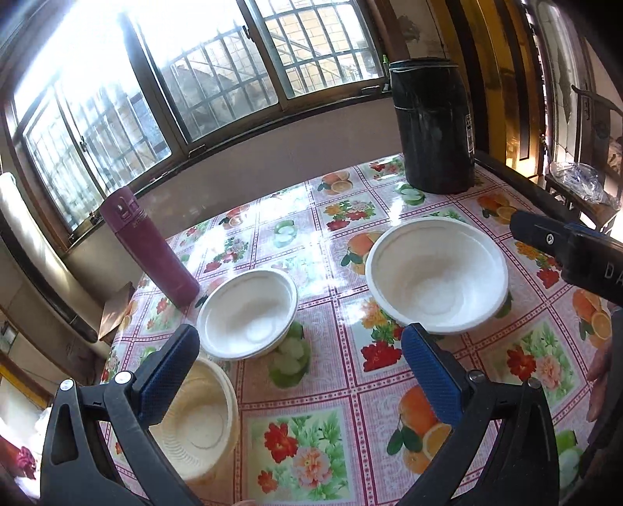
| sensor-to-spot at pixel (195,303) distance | 37.7 cm |
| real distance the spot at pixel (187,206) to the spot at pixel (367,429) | 131.3 cm |
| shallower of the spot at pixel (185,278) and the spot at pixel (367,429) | The spot at pixel (367,429) |
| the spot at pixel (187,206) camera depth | 121.0 cm |
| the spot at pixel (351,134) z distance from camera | 105.8 cm |
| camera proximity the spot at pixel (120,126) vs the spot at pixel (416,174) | The spot at pixel (416,174) |
